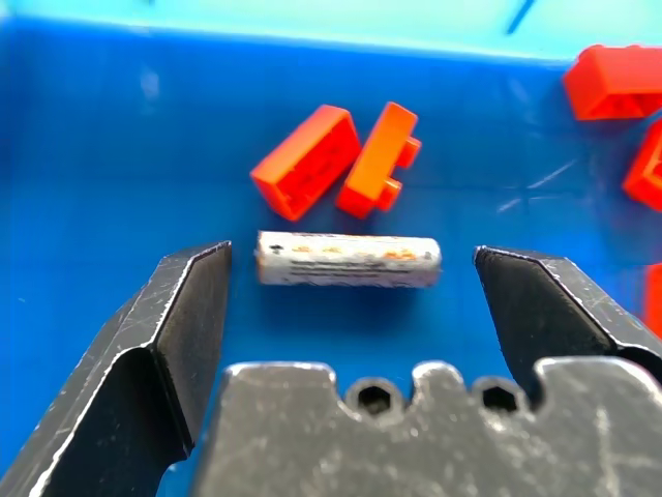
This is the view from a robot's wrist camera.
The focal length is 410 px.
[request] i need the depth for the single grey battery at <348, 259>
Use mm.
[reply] 124 millimetres
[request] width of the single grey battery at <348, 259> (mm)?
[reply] 16 millimetres
